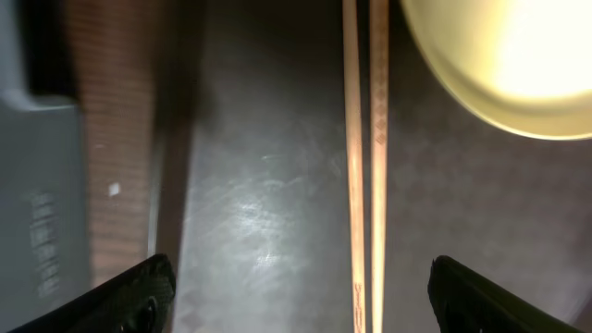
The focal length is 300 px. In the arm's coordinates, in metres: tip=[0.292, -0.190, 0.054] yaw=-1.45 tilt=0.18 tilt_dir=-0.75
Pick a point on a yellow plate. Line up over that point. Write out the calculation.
Yellow plate: at (506, 47)
Going straight down, the gripper lands at: (280, 192)
Offset right in the image ≈ 0.103 m
Offset up in the image ≈ 0.070 m
Image right, in the arm's axes = (cos(yaw), sin(yaw)) = (cos(-1.45), sin(-1.45)) = (0.121, -0.993)
Image up, in the arm's axes = (-sin(yaw), cos(yaw)) = (0.993, 0.121)
Move = offset right × image right + offset up × image up = 0.103 × (0.121, -0.993) + 0.070 × (0.993, 0.121) = (0.082, -0.094) m
New position = tip + move = (0.292, -0.190) + (0.082, -0.094) = (0.374, -0.284) m
Length of the move = √(0.082² + (-0.094)²) = 0.125 m
Lined up before the move (within 0.02 m)? 0.125 ≥ 0.02, so no
